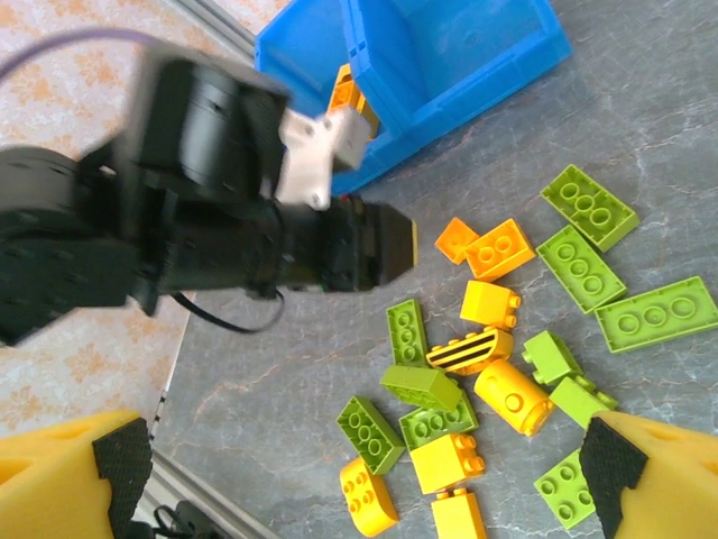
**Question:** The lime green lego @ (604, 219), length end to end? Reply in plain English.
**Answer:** My estimate is 6.7 cm.

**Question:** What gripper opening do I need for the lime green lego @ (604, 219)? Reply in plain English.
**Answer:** 3.3 cm wide.

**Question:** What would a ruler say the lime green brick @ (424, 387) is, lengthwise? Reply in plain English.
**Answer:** That's around 6.9 cm.

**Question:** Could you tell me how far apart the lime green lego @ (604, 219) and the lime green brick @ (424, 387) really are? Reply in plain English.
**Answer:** Roughly 18.1 cm in a straight line.

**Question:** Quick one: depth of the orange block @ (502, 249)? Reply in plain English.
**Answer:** Approximately 35.8 cm.

